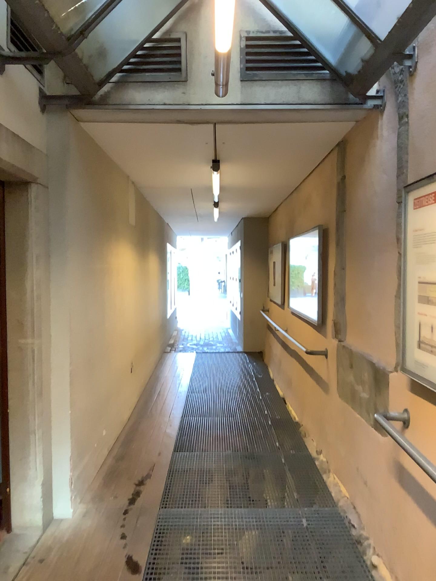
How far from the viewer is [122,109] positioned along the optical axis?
3.02 m

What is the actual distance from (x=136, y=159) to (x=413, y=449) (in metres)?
3.28

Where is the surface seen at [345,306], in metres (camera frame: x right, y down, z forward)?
(0.98, 0.14, 3.79)

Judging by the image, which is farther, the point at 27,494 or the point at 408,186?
the point at 27,494

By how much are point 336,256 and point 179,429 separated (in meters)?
2.28

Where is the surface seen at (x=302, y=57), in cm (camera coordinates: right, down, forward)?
(51, -144, 300)

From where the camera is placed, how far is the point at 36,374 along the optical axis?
2938mm

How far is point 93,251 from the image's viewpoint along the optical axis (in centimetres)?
365

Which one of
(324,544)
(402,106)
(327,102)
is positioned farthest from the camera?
(327,102)

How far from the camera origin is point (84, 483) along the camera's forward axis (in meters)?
3.39

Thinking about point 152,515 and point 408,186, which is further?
point 152,515

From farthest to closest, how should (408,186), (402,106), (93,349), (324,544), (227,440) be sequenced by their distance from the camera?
(227,440) > (93,349) > (324,544) > (402,106) > (408,186)

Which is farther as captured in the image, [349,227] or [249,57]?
[349,227]

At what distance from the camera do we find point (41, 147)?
2.86 metres

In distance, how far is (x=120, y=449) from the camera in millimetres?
4234

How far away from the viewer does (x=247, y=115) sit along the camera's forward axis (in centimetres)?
304

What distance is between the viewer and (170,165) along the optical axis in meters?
4.54

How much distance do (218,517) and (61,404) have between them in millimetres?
1242

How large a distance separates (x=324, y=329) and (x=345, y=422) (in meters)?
0.94

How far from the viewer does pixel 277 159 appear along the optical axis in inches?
169

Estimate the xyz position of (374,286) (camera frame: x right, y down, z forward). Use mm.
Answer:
(964, -18, 3006)

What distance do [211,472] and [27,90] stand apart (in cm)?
294

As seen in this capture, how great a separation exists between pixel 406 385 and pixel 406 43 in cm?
160
